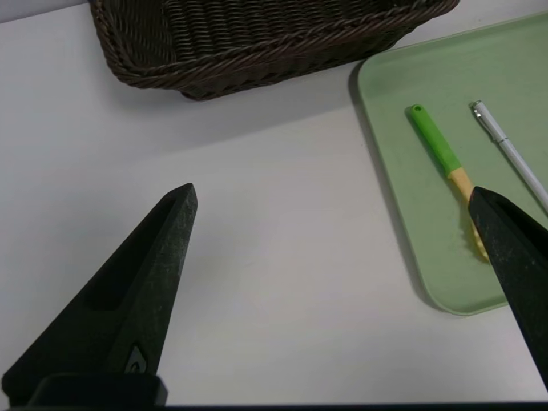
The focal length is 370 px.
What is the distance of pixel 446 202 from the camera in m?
0.336

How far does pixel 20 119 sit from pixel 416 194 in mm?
423

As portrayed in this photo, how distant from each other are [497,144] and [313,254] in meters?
0.211

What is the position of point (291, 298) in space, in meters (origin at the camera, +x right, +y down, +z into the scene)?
(0.017, 0.084, 0.335)

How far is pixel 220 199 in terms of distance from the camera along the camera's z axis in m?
0.367

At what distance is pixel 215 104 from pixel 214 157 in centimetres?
5.9

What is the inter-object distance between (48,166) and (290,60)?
10.68 inches

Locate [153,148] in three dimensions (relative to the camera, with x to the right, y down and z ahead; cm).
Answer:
(-12.2, -5.8, 38.9)

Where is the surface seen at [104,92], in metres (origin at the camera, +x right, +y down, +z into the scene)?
(-0.182, -0.122, 0.413)

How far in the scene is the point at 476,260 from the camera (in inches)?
12.60

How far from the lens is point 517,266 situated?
0.298 feet

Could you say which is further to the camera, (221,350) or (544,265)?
(221,350)

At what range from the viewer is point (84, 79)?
420 mm

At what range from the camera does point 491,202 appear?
0.347 ft

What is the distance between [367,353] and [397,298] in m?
0.055

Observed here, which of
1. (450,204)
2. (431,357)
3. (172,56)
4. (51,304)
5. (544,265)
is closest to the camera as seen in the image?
(544,265)

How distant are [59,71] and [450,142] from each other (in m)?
0.426

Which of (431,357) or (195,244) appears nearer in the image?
(431,357)

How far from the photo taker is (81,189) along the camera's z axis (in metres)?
0.388

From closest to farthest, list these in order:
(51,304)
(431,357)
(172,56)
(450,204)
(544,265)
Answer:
(544,265) < (431,357) < (450,204) < (51,304) < (172,56)

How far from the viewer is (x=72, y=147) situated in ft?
1.317

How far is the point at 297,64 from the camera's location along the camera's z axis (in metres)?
0.347

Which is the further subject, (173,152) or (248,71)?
(173,152)
